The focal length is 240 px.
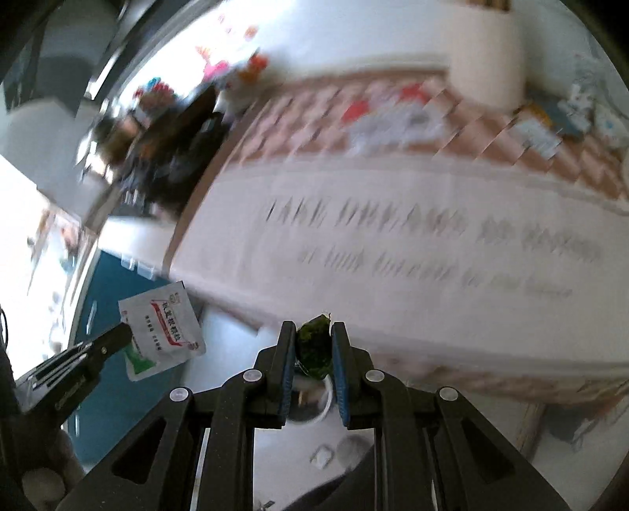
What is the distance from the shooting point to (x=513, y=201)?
0.653 feet

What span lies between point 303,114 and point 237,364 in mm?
1121

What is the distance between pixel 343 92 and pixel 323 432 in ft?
3.73

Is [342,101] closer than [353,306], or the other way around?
[353,306]

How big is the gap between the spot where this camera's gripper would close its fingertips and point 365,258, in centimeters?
13.7

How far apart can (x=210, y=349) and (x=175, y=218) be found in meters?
1.00

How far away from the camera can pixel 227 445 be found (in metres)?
0.04

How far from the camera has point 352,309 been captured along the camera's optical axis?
23.1 centimetres

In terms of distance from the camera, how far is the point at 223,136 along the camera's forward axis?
498 mm

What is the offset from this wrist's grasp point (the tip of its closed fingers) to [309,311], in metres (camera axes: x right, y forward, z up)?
(-0.004, 0.119, -0.009)

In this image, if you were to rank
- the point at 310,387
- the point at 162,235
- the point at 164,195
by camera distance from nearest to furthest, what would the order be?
the point at 162,235 < the point at 164,195 < the point at 310,387

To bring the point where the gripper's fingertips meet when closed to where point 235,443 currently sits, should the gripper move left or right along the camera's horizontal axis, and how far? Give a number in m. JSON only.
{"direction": "left", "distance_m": 0.020}

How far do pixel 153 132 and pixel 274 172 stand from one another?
1.517 ft

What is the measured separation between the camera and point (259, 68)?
0.49 m

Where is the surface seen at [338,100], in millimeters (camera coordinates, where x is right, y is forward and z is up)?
(51, 392, 324)

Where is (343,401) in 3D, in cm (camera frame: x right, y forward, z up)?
(1.0, 7.0, -4.4)

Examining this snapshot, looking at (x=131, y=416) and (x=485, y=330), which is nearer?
(x=485, y=330)

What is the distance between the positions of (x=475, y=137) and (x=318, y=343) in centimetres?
34.2

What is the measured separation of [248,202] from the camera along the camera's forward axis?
355 millimetres

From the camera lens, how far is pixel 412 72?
354 mm

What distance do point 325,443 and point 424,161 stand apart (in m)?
1.03

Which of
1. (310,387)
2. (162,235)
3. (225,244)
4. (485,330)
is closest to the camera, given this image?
(485,330)

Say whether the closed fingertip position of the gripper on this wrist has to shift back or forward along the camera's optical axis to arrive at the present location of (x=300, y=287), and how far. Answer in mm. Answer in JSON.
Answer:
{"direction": "forward", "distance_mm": 133}

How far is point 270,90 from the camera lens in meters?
0.52

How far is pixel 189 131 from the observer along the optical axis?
0.41 m

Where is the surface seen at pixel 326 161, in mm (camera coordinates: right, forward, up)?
(21, 326, 151)

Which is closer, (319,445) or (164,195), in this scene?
(164,195)
